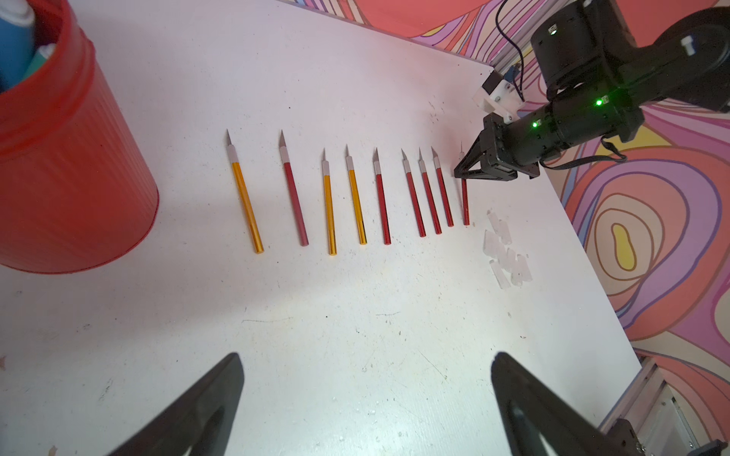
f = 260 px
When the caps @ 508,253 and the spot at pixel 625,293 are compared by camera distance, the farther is the spot at pixel 625,293.
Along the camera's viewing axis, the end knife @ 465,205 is 41.5 centimeters out.
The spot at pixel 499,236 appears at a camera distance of 43.0 centimeters.
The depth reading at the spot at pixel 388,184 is 35.9 centimeters.
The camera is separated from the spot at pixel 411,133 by 42.4 centimeters.
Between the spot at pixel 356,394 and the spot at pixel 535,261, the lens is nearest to the spot at pixel 356,394.
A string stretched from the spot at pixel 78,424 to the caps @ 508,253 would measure 50.2 centimeters.
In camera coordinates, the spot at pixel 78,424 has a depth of 16.5 centimeters.
